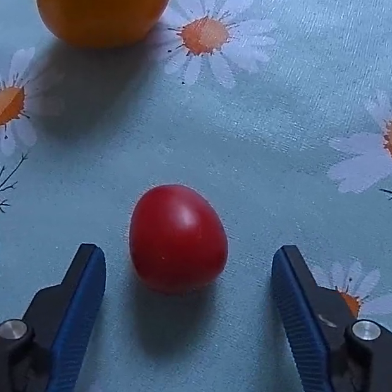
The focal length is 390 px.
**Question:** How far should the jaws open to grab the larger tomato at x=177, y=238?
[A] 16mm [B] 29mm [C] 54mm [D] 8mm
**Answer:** [B]

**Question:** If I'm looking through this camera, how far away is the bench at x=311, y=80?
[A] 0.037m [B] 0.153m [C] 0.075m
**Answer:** [B]

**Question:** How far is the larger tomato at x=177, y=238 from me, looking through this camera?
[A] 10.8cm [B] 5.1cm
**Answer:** [A]

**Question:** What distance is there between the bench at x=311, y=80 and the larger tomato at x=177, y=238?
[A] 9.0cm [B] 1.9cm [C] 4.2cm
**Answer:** [A]

